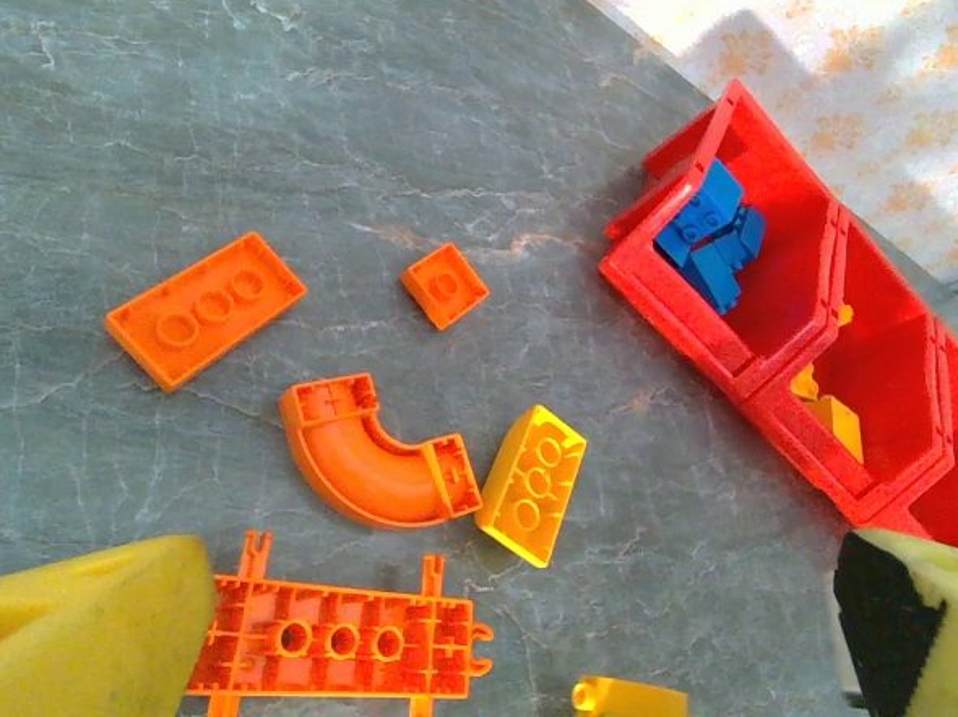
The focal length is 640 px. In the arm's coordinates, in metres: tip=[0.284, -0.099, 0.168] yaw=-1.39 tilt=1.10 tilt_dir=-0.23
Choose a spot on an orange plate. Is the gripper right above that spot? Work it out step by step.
Orange plate: pixel (179, 326)
Where the gripper would land: (245, 622)
Offset right in the image ≈ -0.037 m
Offset up in the image ≈ 0.093 m
Image right, in the arm's axes = (cos(yaw), sin(yaw)) = (cos(-1.39), sin(-1.39)) = (0.180, -0.984)
Image up, in the arm's axes = (-sin(yaw), cos(yaw)) = (0.984, 0.180)
Move = offset right × image right + offset up × image up = -0.037 × (0.180, -0.984) + 0.093 × (0.984, 0.180) = (0.085, 0.053) m
Target = tip + move = (0.284, -0.099) + (0.085, 0.053) = (0.369, -0.046) m
Distance to move = √(0.085² + 0.053²) = 0.100 m
Lined up (within 0.02 m)? 0.100 ≥ 0.02, so no
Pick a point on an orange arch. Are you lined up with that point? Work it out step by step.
Orange arch: pixel (377, 480)
Where the gripper would land: (245, 622)
Offset right in the image ≈ 0.043 m
Offset up in the image ≈ 0.052 m
Image right, in the arm's axes = (cos(yaw), sin(yaw)) = (cos(-1.39), sin(-1.39)) = (0.180, -0.984)
Image up, in the arm's axes = (-sin(yaw), cos(yaw)) = (0.984, 0.180)
Move = offset right × image right + offset up × image up = 0.043 × (0.180, -0.984) + 0.052 × (0.984, 0.180) = (0.059, -0.033) m
Target = tip + move = (0.284, -0.099) + (0.059, -0.033) = (0.343, -0.132) m
Distance to move = √(0.059² + (-0.033)²) = 0.068 m
Lined up (within 0.02 m)? 0.068 ≥ 0.02, so no
